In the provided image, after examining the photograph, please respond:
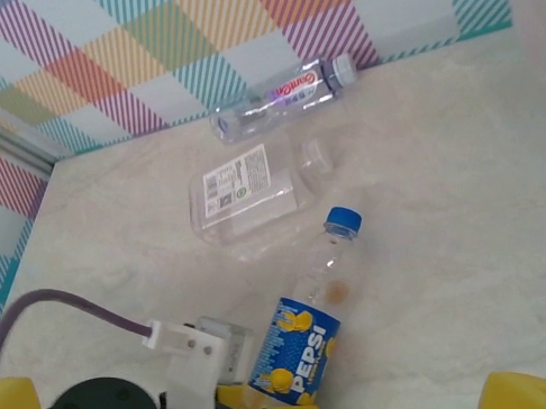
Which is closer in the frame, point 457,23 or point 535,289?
point 535,289

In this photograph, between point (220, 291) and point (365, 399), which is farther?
point (220, 291)

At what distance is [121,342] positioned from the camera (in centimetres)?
54.0

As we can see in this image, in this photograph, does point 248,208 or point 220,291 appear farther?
point 220,291

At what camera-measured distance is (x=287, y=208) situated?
18.52 inches

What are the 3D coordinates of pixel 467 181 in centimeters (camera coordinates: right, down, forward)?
(17.3, -2.0, 40.2)

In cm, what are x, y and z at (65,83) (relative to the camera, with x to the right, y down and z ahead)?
(-31.2, -18.2, 65.7)

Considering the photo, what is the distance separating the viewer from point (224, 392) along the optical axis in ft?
1.094

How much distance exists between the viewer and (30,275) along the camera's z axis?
28.41 inches

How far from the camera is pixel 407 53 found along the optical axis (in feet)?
1.704

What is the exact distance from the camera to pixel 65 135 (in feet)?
2.606

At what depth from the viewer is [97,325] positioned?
1.897ft

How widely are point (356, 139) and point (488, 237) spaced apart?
175 mm

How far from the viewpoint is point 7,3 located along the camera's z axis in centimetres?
53.2

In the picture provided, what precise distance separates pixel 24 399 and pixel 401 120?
0.443m

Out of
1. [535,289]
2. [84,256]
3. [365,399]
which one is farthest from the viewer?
[84,256]

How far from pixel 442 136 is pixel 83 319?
510mm

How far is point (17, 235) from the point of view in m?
0.827

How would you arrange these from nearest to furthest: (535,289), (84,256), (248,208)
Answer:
(535,289)
(248,208)
(84,256)

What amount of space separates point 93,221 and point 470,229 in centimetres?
54.7

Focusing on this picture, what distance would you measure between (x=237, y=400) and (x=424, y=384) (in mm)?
148

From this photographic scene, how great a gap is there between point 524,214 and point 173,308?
376 mm

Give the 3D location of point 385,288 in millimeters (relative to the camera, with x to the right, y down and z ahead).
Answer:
(101, 75, 397)
